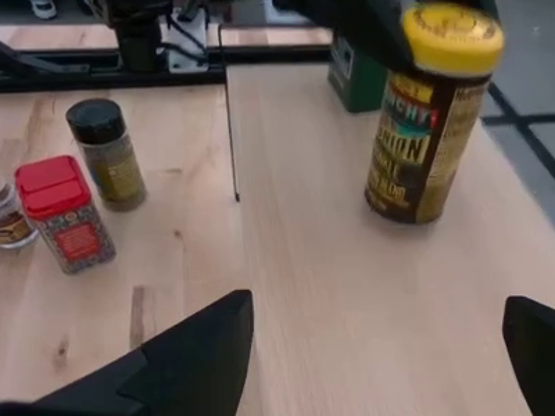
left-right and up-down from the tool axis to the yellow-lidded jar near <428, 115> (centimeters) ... right: 3.2 / up: 3.4
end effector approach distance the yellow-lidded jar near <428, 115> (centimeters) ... 13.0
